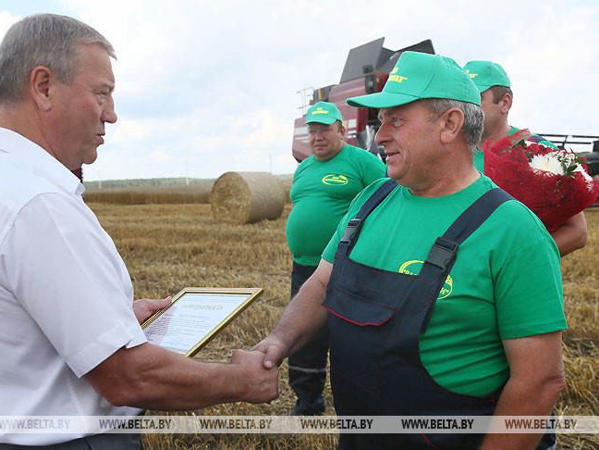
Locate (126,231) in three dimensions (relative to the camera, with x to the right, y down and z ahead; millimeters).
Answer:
(-4643, 186, 13896)

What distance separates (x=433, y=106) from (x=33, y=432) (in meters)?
1.79

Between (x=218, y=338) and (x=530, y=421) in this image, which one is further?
(x=218, y=338)

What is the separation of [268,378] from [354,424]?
0.39 meters

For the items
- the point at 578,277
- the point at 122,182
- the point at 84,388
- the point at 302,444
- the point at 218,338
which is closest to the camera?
the point at 84,388

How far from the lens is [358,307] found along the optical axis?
200cm

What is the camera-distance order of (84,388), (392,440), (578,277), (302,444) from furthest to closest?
1. (578,277)
2. (302,444)
3. (392,440)
4. (84,388)

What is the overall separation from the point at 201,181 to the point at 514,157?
53.4 m

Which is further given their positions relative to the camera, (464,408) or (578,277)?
(578,277)

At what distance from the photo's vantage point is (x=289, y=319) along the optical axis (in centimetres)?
242

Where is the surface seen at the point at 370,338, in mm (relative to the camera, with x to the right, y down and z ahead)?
(260, 417, 1934)

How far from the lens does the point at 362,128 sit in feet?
39.0

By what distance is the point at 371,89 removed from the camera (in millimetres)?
11817

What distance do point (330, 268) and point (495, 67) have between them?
1.73 meters

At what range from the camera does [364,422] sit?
202 centimetres

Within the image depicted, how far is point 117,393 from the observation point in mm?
1559

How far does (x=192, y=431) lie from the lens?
12.0 ft

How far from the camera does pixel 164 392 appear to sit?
1.64 meters

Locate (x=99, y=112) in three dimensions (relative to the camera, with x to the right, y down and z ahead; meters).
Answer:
(-0.69, -0.39, 1.78)

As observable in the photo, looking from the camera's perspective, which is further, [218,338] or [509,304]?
[218,338]

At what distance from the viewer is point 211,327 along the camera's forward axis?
6.85 feet

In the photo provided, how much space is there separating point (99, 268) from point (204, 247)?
942 centimetres

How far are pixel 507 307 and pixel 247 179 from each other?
13.6m
